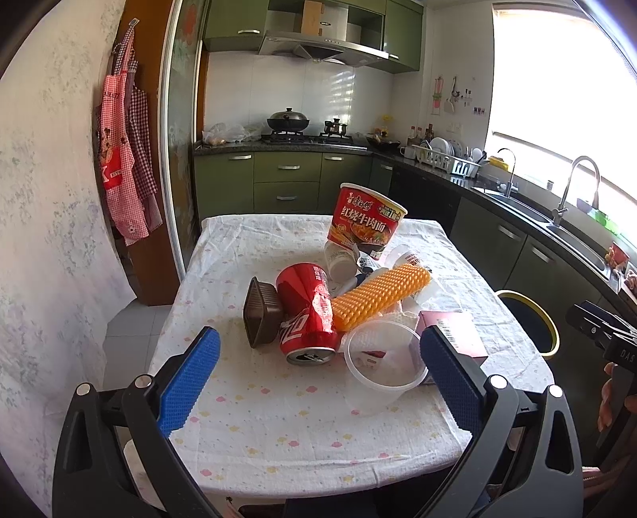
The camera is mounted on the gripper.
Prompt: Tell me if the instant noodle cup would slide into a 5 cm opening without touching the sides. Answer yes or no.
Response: no

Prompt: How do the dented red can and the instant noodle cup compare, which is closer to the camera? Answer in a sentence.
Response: That would be the dented red can.

